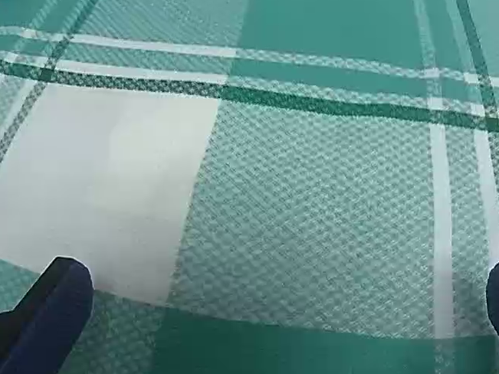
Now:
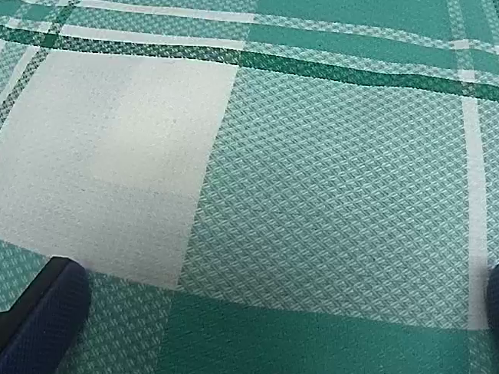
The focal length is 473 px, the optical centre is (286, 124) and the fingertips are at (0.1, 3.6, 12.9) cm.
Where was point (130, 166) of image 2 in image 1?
[122, 195]
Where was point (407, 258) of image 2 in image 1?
[374, 276]
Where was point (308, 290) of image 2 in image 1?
[283, 306]
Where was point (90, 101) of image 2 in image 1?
[84, 133]
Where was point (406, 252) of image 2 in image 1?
[374, 270]
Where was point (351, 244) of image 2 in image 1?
[323, 264]
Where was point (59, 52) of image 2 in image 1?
[55, 86]
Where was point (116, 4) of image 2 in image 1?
[108, 40]
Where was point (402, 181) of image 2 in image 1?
[371, 204]
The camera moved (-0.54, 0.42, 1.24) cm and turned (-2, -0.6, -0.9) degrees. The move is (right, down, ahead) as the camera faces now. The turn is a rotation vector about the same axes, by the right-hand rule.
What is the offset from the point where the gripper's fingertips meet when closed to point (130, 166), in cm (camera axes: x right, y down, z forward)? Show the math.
In image 1: (122, 195)
Lens distortion: small
Corrected for the turn = (122, 195) rotated by (2, 0.6, 0.9) degrees = (127, 175)
Shift in y = 175 - 166 = 9 px, too small to triangulate
Depth by eye ~ 13.1 cm
Right of the camera ~ -4.5 cm
Down from the camera ~ 1.2 cm
Offset = (right, down, depth) - fingertips = (-4.5, 1.2, 13.1) - (0.1, 3.6, 12.9) = (-4.6, -2.4, 0.2) cm
If I closed now, would that point be between the fingertips? no
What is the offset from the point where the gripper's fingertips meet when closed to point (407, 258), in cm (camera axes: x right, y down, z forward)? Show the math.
In image 1: (374, 276)
Lens distortion: small
Corrected for the turn = (374, 276) rotated by (2, 0.6, 0.9) degrees = (376, 260)
Shift in x = 376 - 407 = -31 px
Pixels from centre = 376 - 286 = 90 px
Depth = (focal length * move right - pixels from centre * move ahead) / shift = (473 * (-0.54) - 90 * 1.24) / (-31) = (-255.42 - 111.6) / (-31) = -367.02 / (-31) = 11.8 cm
Right of the camera ~ 3.2 cm
Down from the camera ~ 3.5 cm
Offset = (right, down, depth) - fingertips = (3.2, 3.5, 11.8) - (0.1, 3.6, 12.9) = (3.1, -0.1, -1.1) cm
If I closed now, would that point be between the fingertips? maybe
